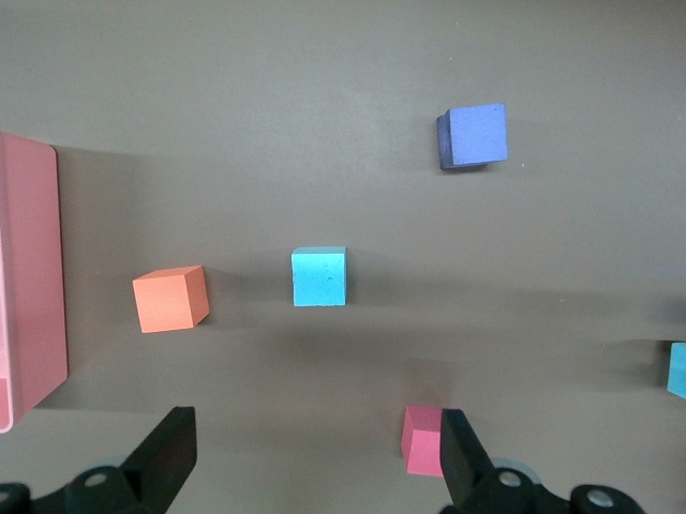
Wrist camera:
(1) From the camera's view, does putting your hand on the left side of the red cube at pixel [423, 439] and pushing move the red cube at pixel [423, 439] toward the blue block at pixel [319, 275]?
Solution: no
(2) If the image is rotated 180 degrees, which side of the orange cube at pixel [168, 300] does the red cube at pixel [423, 439] end up on: left or right?
Solution: left
(3) Swiping on a touchscreen showing this image from the blue block at pixel [319, 275] straight over to the orange cube at pixel [168, 300], would the swipe go left or right?
Solution: left
(4) Where would you grab the purple cube at pixel [473, 136], its left or right side, to pull it in toward the middle of the image?
Solution: left
